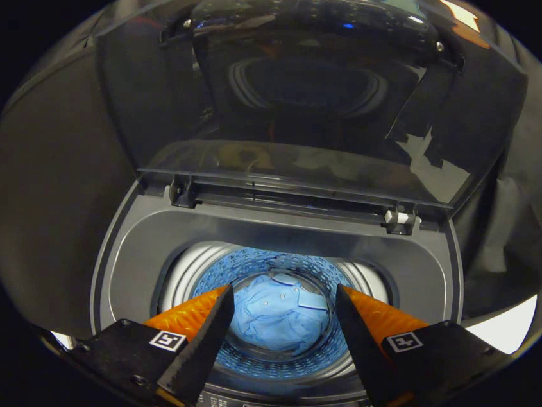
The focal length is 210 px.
Give the depth of the spot at (406, 125) relative to the camera. Answer: 12.8 cm
depth from camera for the spot at (253, 146) Answer: 17.7 cm
need distance the upright glossy lid at (310, 97) to the spot at (406, 125) Answer: 7.9 cm
Check which of the upright glossy lid at (310, 97) and the spot at (132, 149) is farther from the camera. Answer: the spot at (132, 149)
